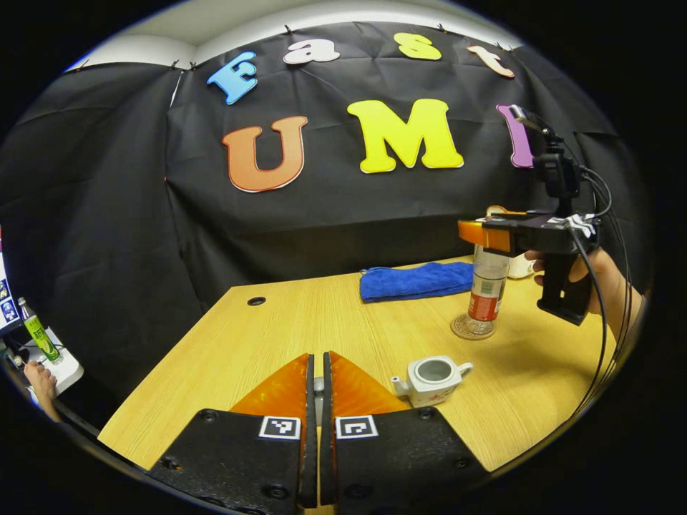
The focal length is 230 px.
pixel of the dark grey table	dark grey table not found
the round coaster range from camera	34 centimetres
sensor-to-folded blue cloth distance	55 centimetres
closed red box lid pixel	not in frame
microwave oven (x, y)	not found
